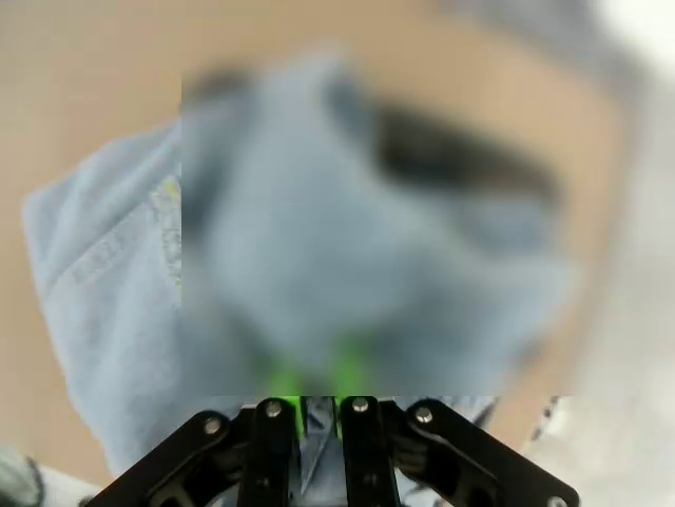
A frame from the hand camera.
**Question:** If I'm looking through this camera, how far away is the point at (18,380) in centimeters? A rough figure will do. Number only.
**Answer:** 31

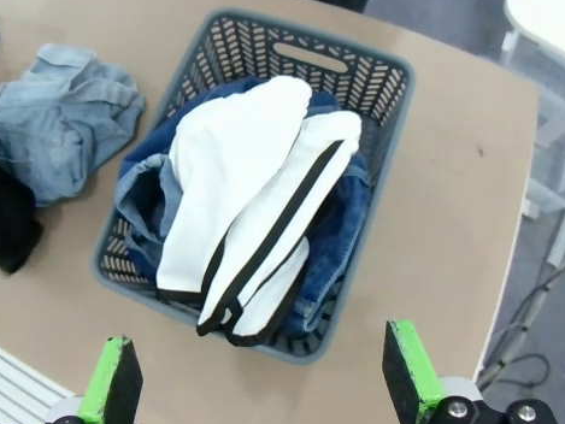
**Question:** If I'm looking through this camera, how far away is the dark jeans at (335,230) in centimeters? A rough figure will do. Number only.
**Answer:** 38

